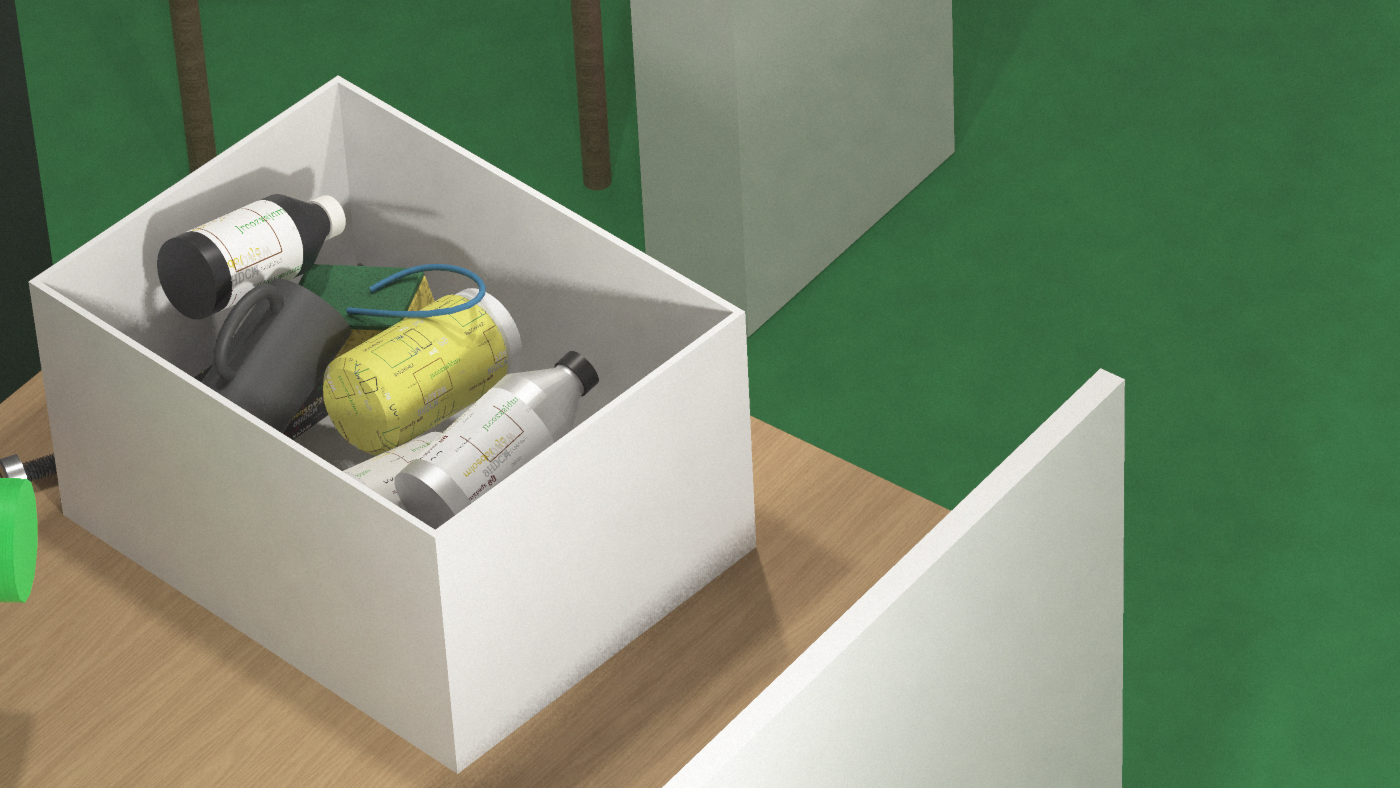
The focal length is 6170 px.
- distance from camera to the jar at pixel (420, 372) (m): 4.27
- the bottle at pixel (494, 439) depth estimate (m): 4.19
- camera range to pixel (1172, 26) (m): 6.14
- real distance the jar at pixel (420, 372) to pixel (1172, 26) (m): 2.01
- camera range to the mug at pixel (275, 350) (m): 4.29
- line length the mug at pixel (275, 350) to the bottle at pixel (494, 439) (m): 0.19
